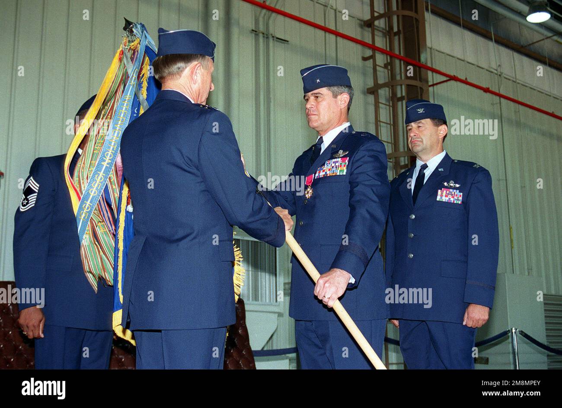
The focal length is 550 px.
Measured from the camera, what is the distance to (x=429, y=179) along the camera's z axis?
290cm

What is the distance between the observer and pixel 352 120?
774 centimetres

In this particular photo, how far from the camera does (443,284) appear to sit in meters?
2.65

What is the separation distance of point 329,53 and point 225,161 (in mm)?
6255

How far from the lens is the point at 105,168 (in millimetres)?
2357

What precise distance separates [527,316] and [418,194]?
4.95 m

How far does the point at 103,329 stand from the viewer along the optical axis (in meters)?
2.74

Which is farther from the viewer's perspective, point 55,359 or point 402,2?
point 402,2

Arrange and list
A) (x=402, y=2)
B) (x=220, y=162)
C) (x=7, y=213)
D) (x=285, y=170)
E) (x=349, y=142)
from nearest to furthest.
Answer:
(x=220, y=162), (x=349, y=142), (x=7, y=213), (x=285, y=170), (x=402, y=2)

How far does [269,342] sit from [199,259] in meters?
4.69

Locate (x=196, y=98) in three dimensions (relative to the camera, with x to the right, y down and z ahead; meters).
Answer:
(-0.31, -0.38, 1.99)

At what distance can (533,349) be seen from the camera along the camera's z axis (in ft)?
23.3

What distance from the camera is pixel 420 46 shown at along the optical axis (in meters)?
7.93

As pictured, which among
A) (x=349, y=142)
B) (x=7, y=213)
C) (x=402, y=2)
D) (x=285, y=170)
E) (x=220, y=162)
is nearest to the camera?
(x=220, y=162)

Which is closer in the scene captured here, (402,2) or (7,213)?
(7,213)

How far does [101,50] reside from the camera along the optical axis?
5.50 meters

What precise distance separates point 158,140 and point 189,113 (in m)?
0.14

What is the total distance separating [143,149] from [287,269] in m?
4.87

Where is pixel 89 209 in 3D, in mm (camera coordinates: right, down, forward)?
(-842, 25, 2412)

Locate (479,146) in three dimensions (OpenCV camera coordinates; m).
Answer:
(3.49, -1.01, 9.63)

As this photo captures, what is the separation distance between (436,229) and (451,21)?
7.82m

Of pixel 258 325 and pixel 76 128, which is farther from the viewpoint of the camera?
pixel 258 325

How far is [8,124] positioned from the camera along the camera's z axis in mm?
4805
